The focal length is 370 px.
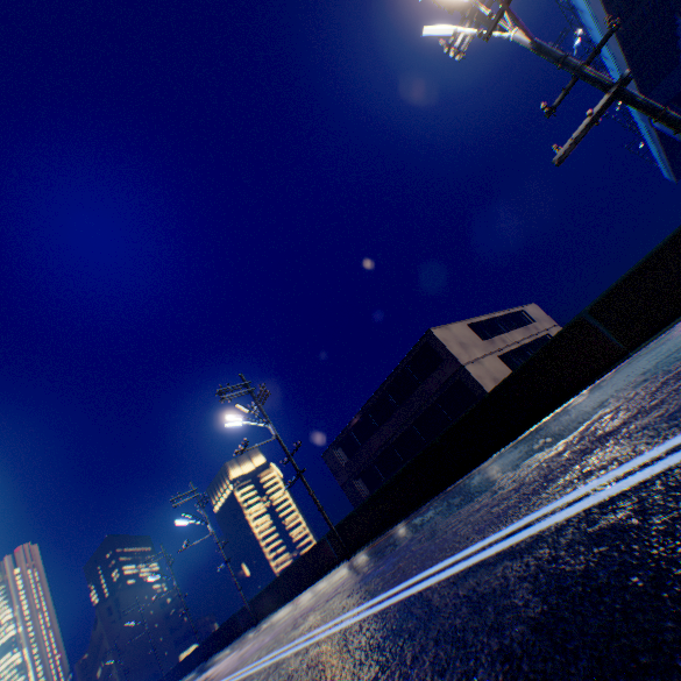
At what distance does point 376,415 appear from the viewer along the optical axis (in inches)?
1110

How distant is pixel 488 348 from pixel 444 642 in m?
25.2

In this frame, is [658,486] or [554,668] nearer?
[554,668]

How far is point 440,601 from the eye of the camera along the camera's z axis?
219 cm

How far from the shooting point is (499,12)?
269 inches

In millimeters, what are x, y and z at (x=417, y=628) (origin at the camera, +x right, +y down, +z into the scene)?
(431, 1593, 2064)

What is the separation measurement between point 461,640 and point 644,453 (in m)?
1.39

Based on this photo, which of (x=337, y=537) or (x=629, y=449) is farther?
(x=337, y=537)

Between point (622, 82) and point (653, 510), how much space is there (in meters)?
8.97

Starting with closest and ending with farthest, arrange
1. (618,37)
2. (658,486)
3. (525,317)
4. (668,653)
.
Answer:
(668,653)
(658,486)
(618,37)
(525,317)

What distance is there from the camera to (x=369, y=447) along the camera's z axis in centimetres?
2831

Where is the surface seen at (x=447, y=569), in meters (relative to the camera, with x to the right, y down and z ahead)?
(0.79, 1.68, 2.72)

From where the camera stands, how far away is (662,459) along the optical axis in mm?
1748

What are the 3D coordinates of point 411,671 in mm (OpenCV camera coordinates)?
(314, 1439, 1624)

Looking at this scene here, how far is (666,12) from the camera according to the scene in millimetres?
24271

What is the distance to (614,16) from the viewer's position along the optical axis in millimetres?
22089

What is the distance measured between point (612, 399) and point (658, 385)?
119 cm

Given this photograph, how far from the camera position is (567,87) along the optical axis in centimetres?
782

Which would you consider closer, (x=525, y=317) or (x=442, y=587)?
(x=442, y=587)

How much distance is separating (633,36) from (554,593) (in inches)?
1441

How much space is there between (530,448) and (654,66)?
40.6 metres

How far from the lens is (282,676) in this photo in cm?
346

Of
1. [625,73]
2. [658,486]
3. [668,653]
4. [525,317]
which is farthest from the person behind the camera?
[525,317]
